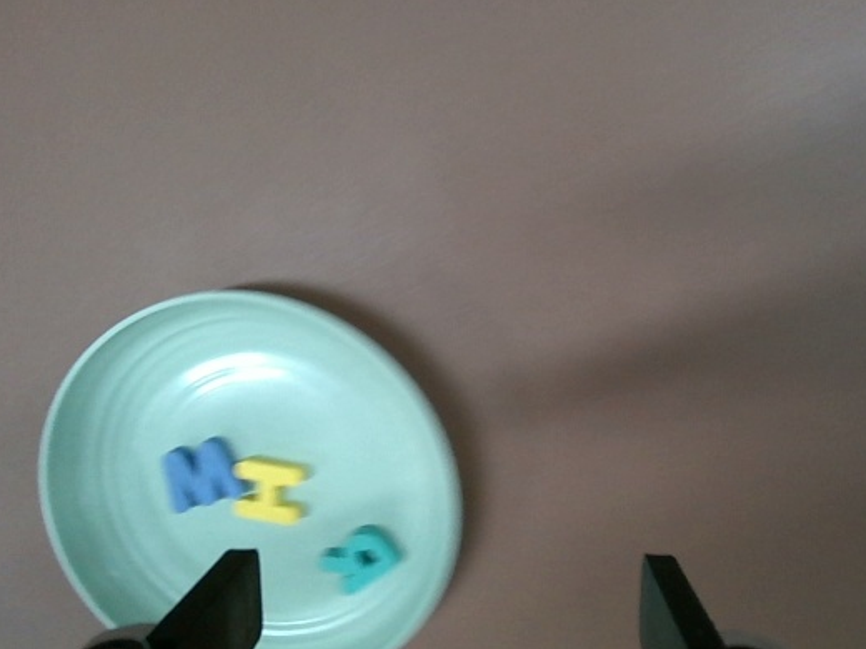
[request] Need the left-right offset of the mint green plate at [95, 420] wrt the fingertips. Tell me briefly.
[reply] Should be 183 mm left.
[request] vertical gripper-frame offset to the mint green plate at [95, 420]? Tell me briefly.
[reply] The mint green plate at [95, 420] is 12 mm up.
